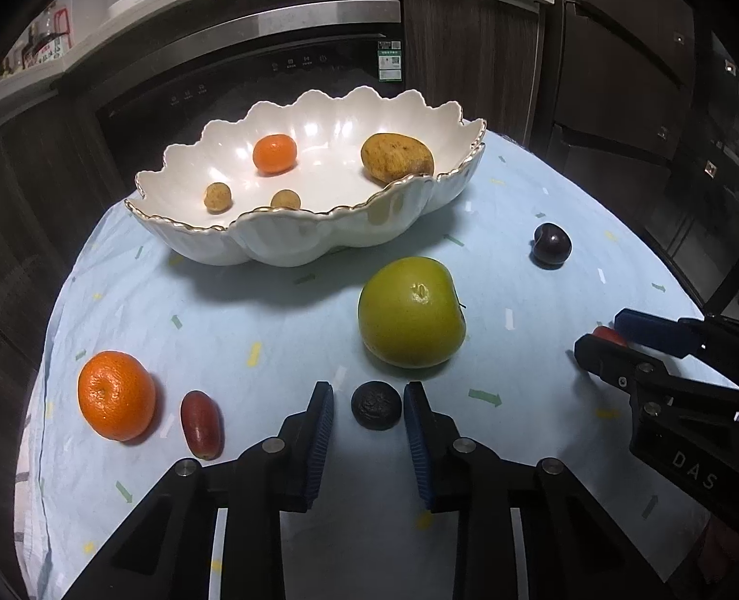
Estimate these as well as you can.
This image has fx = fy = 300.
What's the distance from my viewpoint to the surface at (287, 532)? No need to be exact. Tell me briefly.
About 9 cm from the camera.
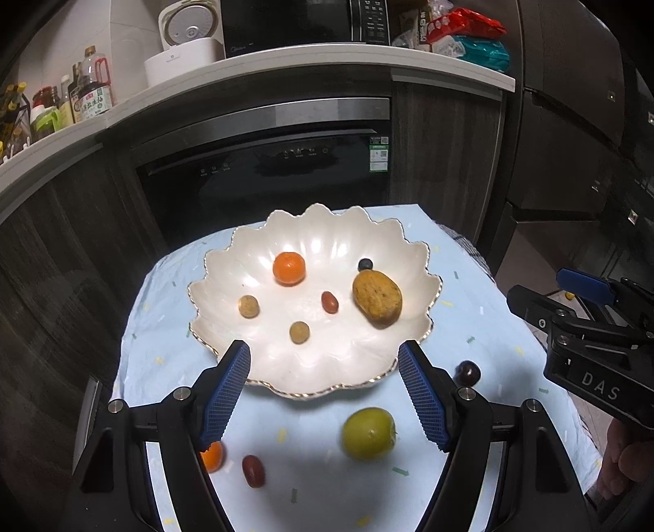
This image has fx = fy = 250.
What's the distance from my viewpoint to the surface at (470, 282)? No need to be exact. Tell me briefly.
About 32 cm from the camera.
